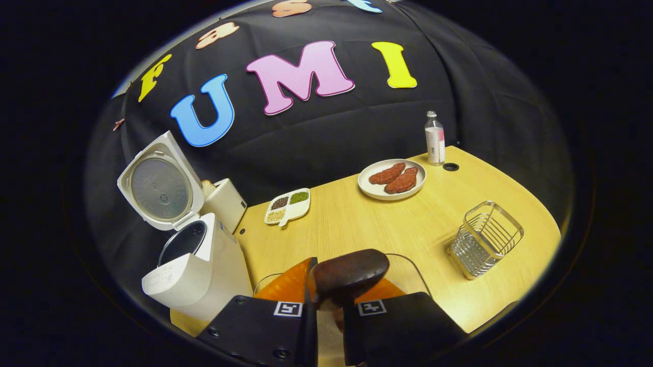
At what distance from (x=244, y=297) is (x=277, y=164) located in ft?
2.008

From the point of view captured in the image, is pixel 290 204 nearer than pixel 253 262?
No

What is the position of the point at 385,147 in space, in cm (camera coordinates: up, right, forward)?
(19.4, 25.0, 65.4)

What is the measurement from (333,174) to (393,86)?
1.686 feet

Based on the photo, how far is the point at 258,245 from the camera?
0.399 m

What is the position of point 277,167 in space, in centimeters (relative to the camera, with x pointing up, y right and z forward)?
(8.9, -20.0, 63.5)

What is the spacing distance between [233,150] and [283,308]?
2.184 feet

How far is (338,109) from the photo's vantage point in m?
0.556

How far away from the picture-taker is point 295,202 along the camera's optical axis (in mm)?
516

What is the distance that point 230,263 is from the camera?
0.236 m

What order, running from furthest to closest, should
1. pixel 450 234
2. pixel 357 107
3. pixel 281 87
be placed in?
1. pixel 357 107
2. pixel 281 87
3. pixel 450 234

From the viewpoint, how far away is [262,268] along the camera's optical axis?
319 millimetres

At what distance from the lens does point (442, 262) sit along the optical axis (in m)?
0.196

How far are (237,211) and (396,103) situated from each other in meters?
0.807

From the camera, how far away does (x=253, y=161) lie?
60.6 centimetres

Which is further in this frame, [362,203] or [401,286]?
[362,203]

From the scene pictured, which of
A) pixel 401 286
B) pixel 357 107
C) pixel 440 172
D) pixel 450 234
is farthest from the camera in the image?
pixel 357 107

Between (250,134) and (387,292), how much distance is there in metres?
0.656

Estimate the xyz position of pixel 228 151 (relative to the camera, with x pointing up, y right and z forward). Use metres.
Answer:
(0.166, -0.403, 0.566)

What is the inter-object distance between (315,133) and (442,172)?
0.470m

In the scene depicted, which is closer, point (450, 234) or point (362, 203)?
point (450, 234)

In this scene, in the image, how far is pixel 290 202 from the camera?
52.9 centimetres

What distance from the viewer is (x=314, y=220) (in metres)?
0.426
